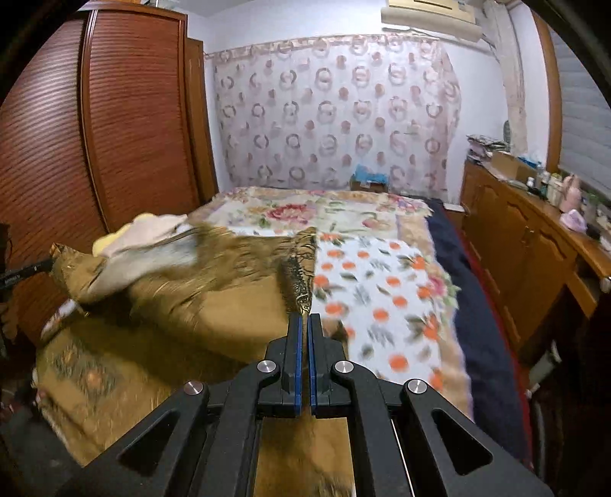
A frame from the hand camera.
[request] Let me know the depth of the spot at (x=397, y=127). (Unit: cm)
[reply] That's 168 centimeters.
[request] Point to a floral quilt.
[reply] (x=305, y=213)
[request] How far does the camera sit from the spot at (x=349, y=168)? (Unit: cm)
[reply] Its depth is about 199 centimeters.
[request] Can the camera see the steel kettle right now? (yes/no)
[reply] No.
